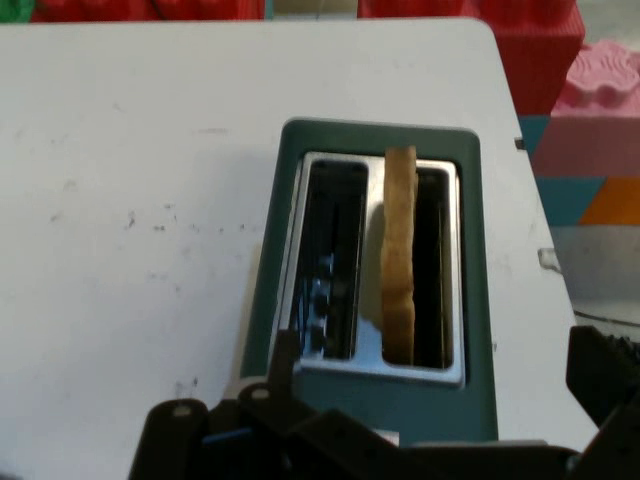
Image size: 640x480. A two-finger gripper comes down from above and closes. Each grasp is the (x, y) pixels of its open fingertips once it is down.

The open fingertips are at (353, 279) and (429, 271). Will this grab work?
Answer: Yes

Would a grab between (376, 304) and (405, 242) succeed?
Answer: No

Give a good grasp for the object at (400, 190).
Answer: [[356, 235], [428, 237]]

